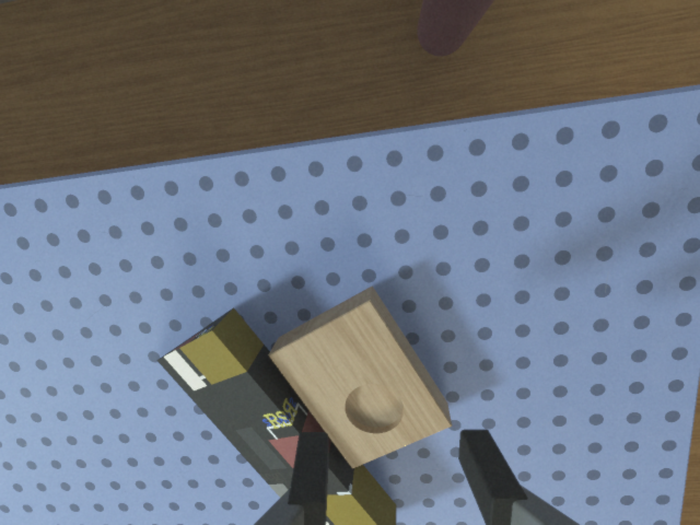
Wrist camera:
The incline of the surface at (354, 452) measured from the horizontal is 0 deg.
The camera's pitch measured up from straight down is 18 deg.
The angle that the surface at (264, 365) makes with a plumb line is 0 deg.
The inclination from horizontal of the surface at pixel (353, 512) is 24 deg.
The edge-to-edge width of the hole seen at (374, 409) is 0.03m.
